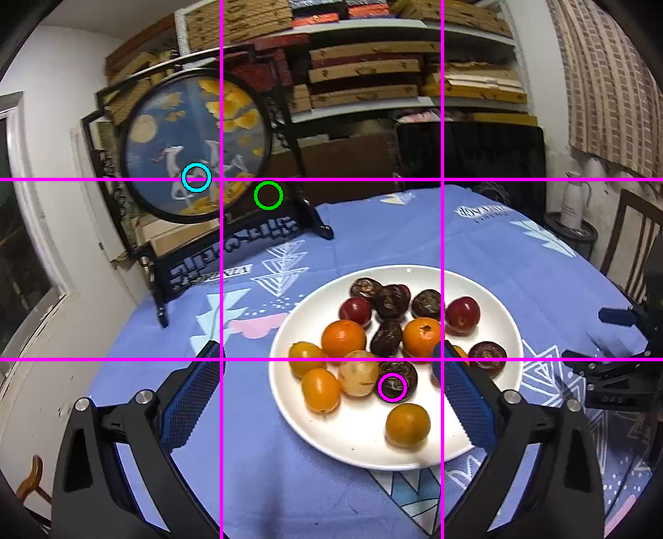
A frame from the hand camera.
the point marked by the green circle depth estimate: 119.6 cm
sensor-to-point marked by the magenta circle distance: 19.6 cm
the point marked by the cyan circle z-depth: 40.3 cm
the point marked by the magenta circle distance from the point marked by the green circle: 116.1 cm
